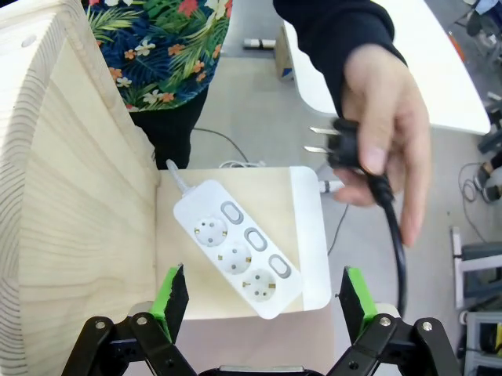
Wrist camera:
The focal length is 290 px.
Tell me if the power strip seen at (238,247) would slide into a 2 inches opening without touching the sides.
No.
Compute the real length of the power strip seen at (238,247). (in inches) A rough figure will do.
7 inches.
